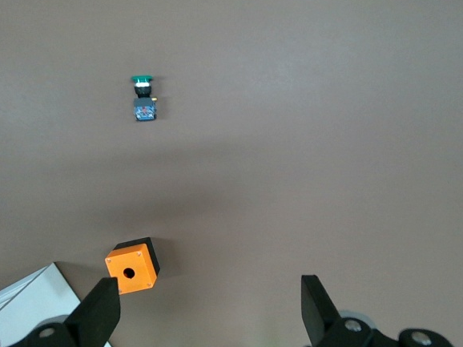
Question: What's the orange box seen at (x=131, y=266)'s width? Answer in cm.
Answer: Around 8.2cm.

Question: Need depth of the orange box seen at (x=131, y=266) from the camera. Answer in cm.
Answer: Around 56.9cm.

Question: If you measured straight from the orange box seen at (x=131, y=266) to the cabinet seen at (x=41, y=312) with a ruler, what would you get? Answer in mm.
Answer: Around 173mm.

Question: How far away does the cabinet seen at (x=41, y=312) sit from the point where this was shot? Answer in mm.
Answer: Around 545mm.

